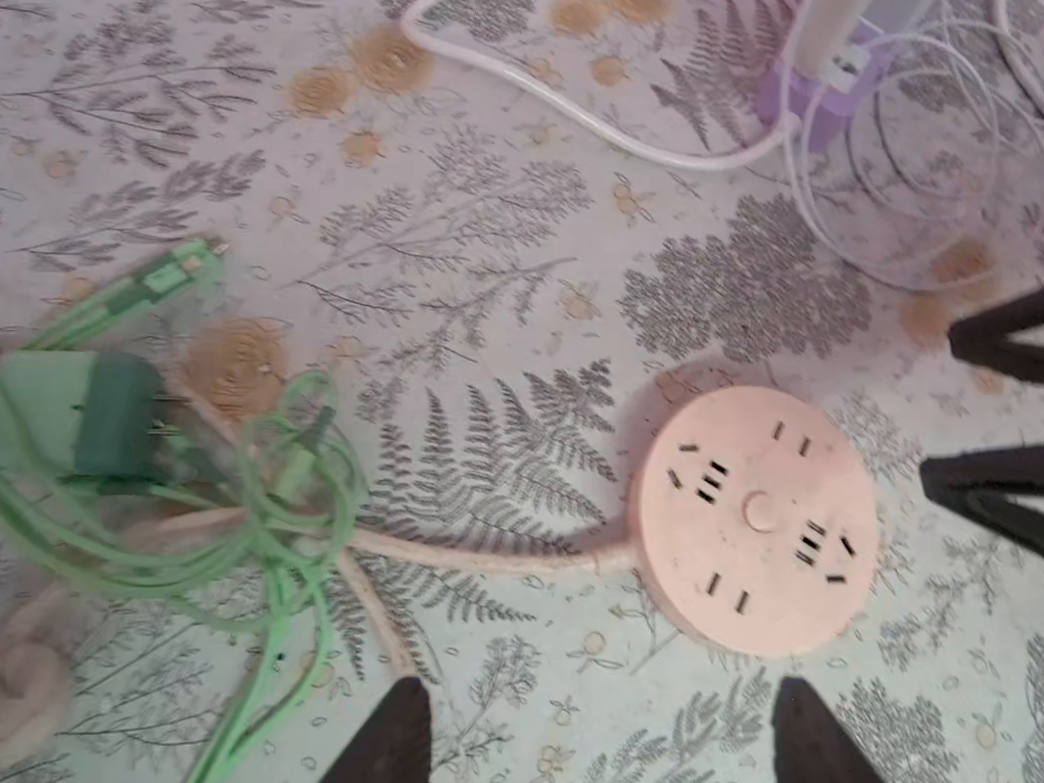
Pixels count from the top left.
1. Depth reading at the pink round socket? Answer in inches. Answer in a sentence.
Relative to the camera, the pink round socket sits at a depth of 10.6 inches.
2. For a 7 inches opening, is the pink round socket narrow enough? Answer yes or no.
yes
